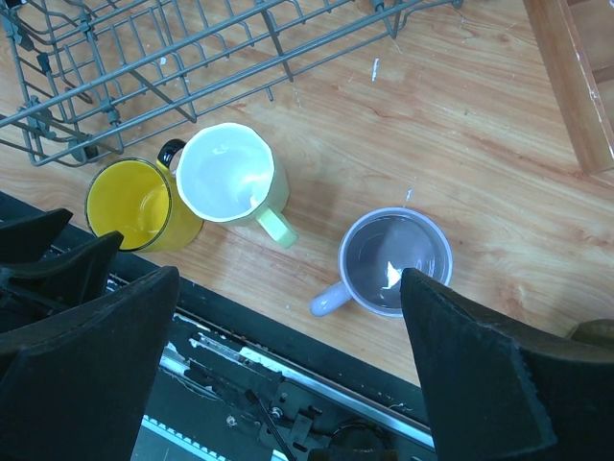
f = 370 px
> If the handle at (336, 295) and the cream mug at (231, 177) were packed into a tray keeping their left-to-right order from the photo, which end would the cream mug at (231, 177) go in, left or right?
Left.
> If the lavender-grey mug at (390, 240) were moved slightly leftward in the frame, would it get farther from the cream mug at (231, 177) in the image?
No.
> Suppose a sheet of paper hides the photo's right half. Would most of the brown wooden compartment tray at (574, 29) be hidden?
Yes.
> Rejecting the object shown higher in the frame, which of the handle or the cream mug at (231, 177) would be chosen?
The handle.
